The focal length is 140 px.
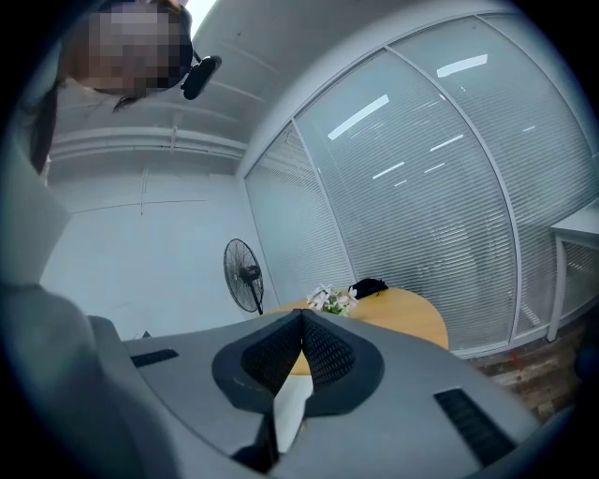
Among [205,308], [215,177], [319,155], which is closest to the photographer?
[319,155]

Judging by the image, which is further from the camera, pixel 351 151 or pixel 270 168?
pixel 270 168

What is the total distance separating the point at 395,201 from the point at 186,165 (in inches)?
101.56

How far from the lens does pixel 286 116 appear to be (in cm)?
125.0

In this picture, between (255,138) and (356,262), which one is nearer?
(356,262)

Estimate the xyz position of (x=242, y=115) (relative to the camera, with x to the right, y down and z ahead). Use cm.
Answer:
(-97.5, -206.6, 179.9)

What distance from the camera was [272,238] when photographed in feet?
5.299

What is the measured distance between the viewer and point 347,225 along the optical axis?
3.287ft

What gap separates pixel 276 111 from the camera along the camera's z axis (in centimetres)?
134.1

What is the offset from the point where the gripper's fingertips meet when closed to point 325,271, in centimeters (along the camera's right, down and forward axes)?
(21.1, 22.6, 107.4)

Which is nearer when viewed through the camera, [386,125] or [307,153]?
[386,125]

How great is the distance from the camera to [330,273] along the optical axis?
45.02 inches

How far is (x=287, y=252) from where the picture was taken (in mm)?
1466

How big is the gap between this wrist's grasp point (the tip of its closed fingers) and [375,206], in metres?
0.936

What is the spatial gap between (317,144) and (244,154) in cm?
135.7

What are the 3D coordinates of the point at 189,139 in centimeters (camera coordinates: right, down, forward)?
(-140.8, -125.4, 127.2)

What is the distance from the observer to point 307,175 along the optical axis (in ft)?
3.897

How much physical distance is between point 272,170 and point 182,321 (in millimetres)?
1938

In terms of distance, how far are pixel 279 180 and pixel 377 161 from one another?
985 millimetres

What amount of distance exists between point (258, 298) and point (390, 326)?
4.491ft

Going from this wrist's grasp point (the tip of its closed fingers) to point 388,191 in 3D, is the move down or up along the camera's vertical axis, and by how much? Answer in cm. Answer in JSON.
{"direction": "up", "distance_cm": 35.7}

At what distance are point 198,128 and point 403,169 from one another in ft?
9.194

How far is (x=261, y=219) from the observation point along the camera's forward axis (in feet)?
5.681

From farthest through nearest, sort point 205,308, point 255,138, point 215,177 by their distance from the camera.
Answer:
point 215,177 → point 255,138 → point 205,308

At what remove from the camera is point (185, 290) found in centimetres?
123.8

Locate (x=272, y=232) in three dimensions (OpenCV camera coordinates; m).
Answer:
(-0.330, -0.079, 1.604)

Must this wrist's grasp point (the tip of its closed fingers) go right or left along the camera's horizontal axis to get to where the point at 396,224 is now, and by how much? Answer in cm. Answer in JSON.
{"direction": "right", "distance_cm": 59.7}
